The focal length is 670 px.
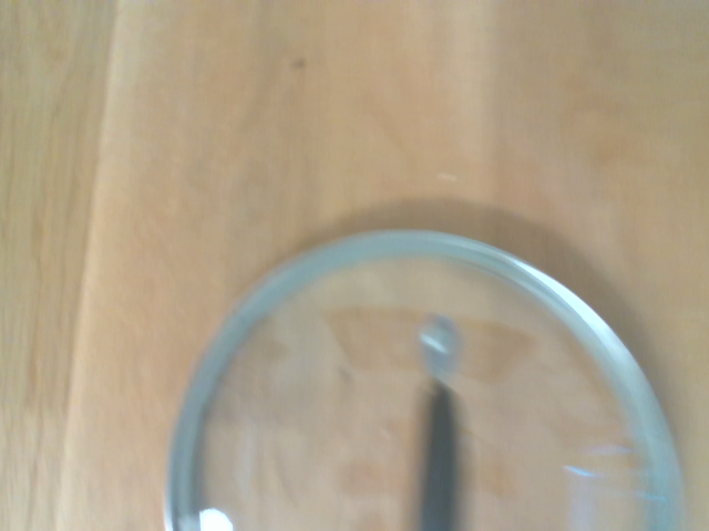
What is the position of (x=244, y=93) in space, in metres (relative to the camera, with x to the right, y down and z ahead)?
(-0.044, -0.066, 0.268)

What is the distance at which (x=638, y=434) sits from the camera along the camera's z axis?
0.249m

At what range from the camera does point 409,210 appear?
0.259 m

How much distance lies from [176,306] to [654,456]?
0.185m

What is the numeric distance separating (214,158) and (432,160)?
0.085 metres

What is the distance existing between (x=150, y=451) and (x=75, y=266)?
77 mm

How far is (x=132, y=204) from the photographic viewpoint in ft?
0.859

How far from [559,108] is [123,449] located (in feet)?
0.696

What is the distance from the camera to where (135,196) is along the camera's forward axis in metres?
0.262

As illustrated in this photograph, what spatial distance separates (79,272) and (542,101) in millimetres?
193

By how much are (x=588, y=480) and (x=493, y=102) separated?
14.7cm

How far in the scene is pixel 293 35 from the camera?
0.274m

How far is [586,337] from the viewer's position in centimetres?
25.3

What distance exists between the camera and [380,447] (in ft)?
0.826

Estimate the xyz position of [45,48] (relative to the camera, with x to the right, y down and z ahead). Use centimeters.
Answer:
(-12.7, -8.7, 27.8)

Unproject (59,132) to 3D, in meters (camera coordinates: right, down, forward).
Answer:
(-0.119, -0.051, 0.272)

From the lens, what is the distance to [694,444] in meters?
0.245

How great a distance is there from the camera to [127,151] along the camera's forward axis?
266 mm
